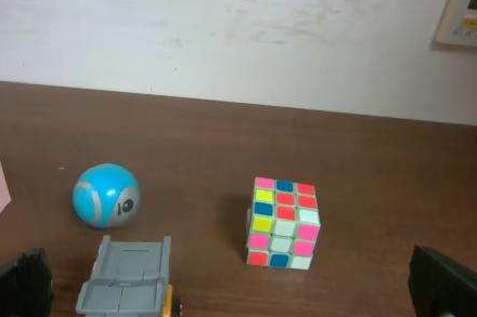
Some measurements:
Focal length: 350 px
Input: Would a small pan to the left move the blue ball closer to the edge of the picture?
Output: no
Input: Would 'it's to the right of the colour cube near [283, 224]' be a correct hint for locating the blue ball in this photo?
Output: no
